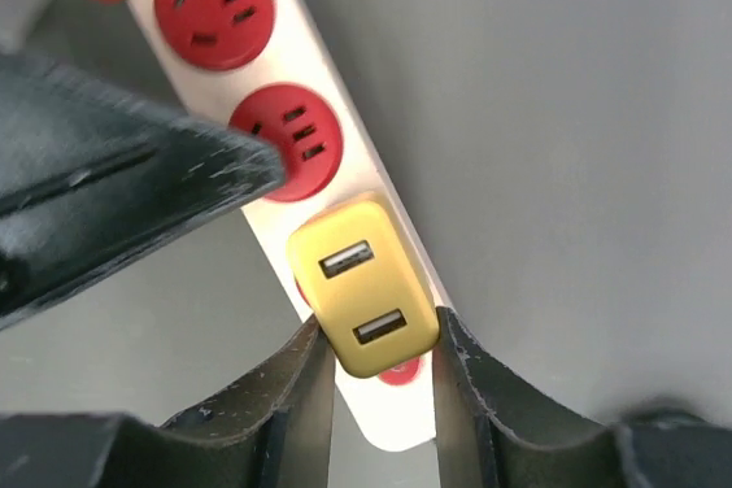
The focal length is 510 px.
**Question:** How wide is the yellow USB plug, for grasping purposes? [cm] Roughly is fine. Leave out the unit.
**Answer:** 3

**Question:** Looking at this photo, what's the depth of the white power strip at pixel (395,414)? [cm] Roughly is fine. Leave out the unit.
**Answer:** 18

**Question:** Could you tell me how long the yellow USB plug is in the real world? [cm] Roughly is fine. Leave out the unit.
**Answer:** 4

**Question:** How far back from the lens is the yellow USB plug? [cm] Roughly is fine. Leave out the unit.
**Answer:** 13

